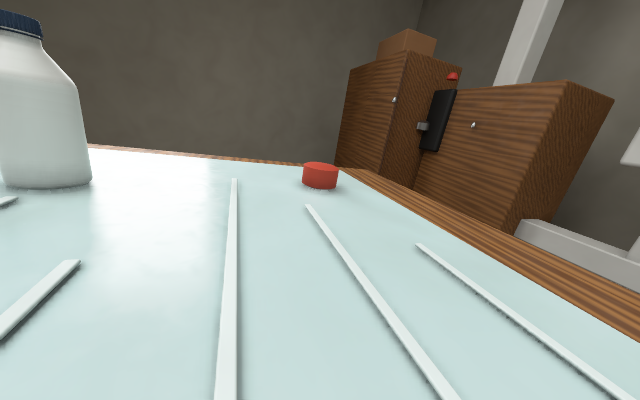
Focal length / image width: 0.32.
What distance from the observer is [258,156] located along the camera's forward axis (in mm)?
3453

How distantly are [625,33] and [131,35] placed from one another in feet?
14.726

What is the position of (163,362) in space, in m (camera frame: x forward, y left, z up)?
(0.136, 0.095, -0.099)

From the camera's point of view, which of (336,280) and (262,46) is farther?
(262,46)

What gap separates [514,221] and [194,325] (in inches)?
67.26

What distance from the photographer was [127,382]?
124mm

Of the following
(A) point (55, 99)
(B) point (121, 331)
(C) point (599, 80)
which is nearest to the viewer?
(B) point (121, 331)

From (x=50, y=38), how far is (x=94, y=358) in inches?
154.33

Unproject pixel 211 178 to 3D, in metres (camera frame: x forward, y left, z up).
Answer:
(0.498, 0.241, 0.048)

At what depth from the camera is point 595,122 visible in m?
1.247

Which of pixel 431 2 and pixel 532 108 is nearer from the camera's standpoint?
pixel 532 108

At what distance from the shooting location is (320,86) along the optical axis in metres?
3.387

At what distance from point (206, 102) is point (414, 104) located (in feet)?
8.659

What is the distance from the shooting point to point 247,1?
2763 millimetres

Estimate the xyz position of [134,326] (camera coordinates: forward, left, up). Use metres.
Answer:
(0.155, 0.128, -0.087)

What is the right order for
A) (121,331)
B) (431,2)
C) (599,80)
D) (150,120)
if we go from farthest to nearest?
(431,2) > (150,120) > (599,80) > (121,331)

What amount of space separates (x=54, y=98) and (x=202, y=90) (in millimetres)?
3159

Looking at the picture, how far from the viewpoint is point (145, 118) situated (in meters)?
2.842

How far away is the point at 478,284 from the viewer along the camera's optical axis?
0.268m

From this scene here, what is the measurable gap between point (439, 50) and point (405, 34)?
191.6cm

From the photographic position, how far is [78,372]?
125 mm

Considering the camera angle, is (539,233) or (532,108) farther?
(539,233)

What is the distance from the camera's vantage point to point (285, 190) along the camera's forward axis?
0.499 metres
